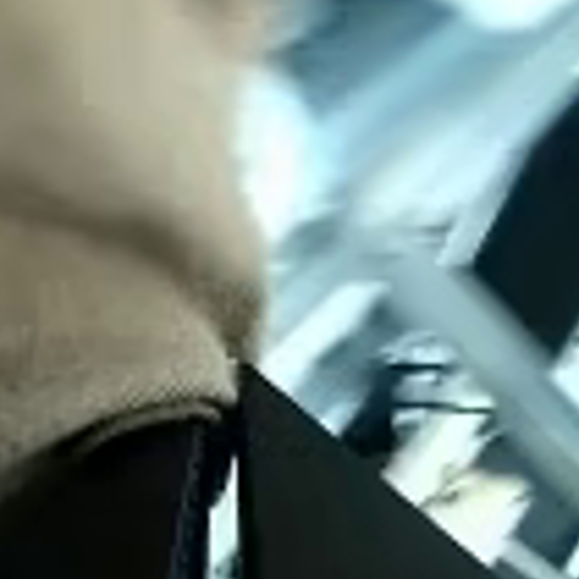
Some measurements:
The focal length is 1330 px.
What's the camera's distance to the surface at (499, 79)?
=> 23.3 in
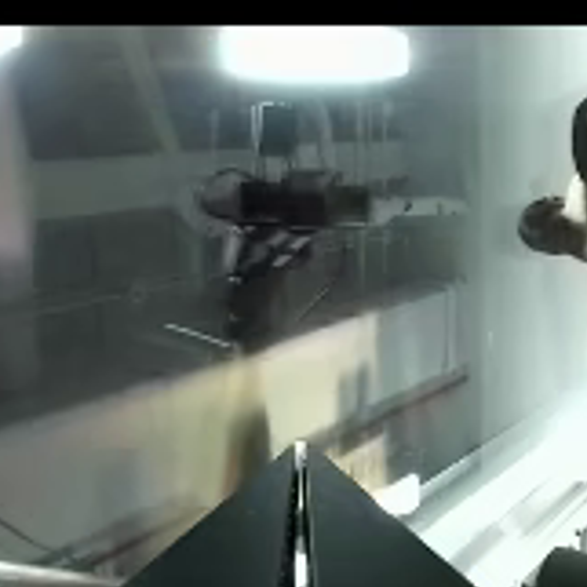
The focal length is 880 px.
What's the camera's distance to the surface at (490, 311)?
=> 28.4 in
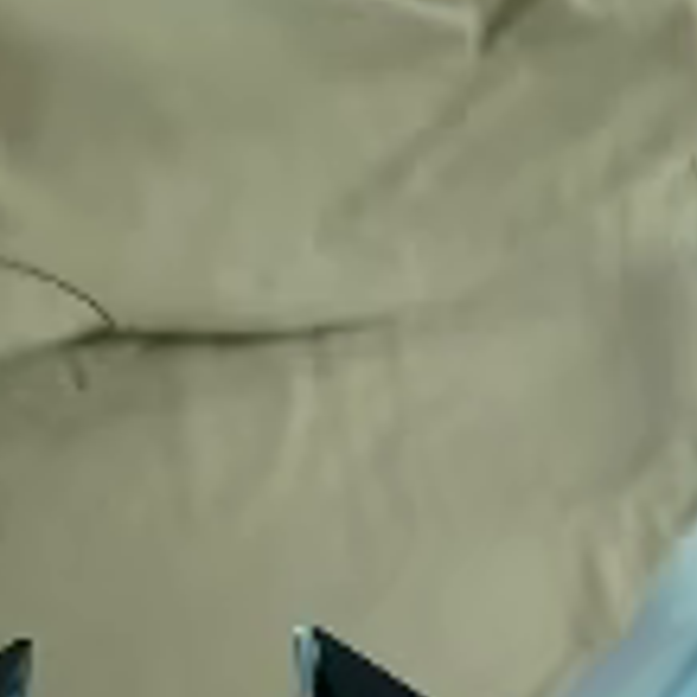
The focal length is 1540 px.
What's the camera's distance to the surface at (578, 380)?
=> 26.4 in
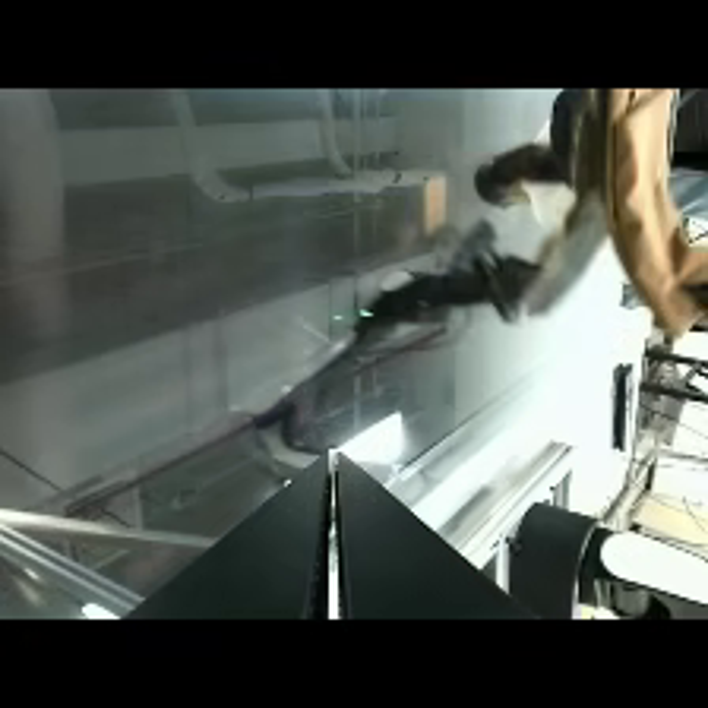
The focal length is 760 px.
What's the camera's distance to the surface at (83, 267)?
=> 12.9 in
